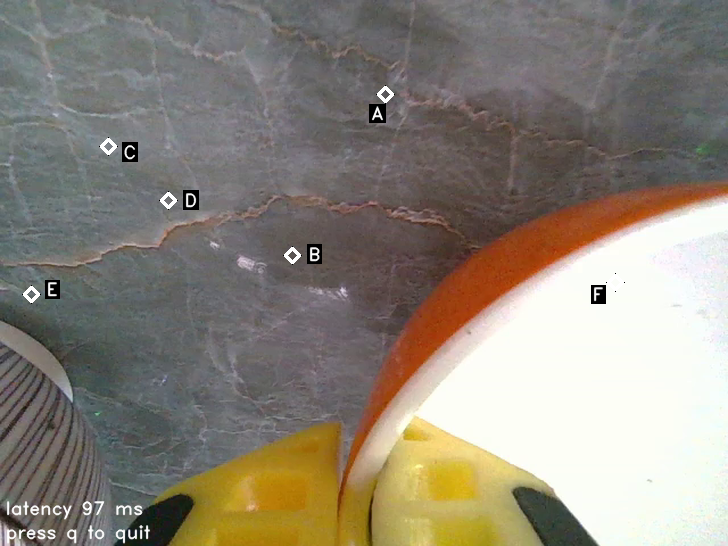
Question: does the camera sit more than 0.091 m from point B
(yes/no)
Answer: yes

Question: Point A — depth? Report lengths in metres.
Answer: 0.098

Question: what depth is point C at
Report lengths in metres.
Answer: 0.100

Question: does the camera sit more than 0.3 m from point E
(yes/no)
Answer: no

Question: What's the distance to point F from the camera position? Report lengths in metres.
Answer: 0.109

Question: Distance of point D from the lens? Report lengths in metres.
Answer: 0.107

